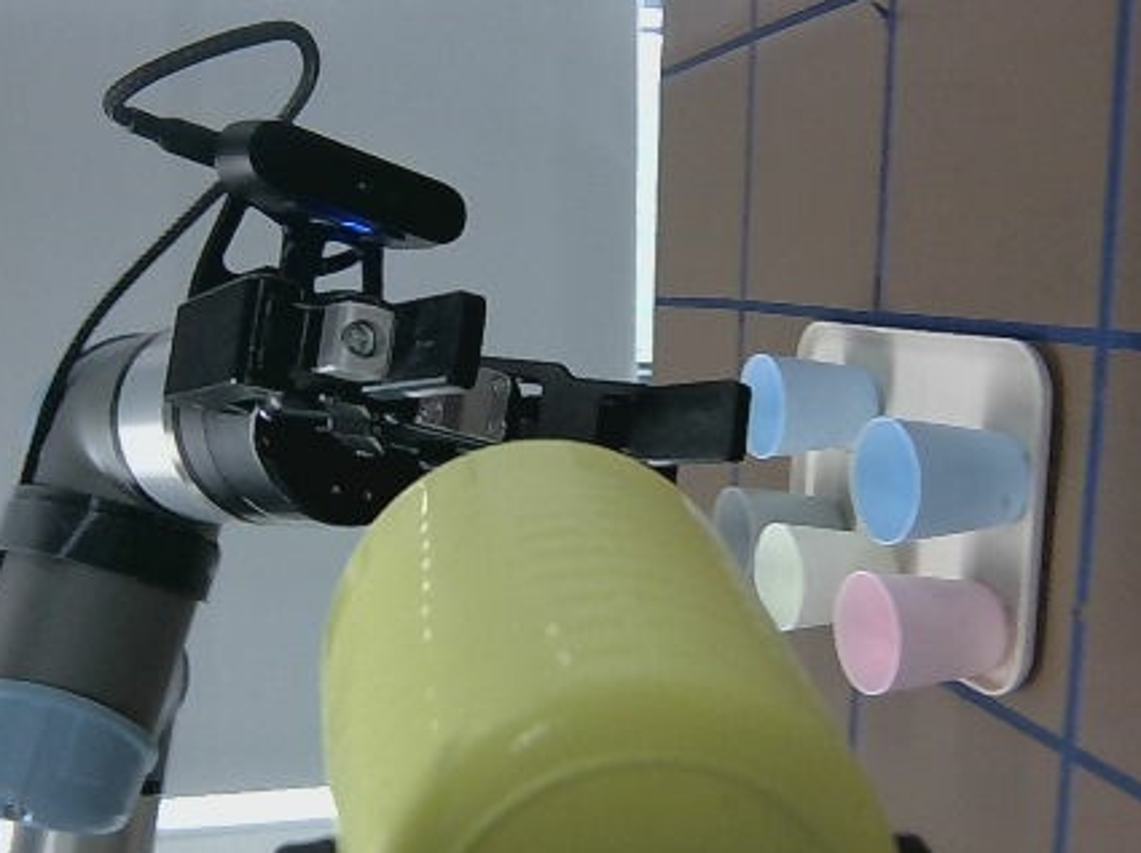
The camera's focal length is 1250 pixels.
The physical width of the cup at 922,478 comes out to 2.5 inches.
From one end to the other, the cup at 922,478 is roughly 4.0 inches.
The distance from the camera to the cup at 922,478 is 28.0 inches.
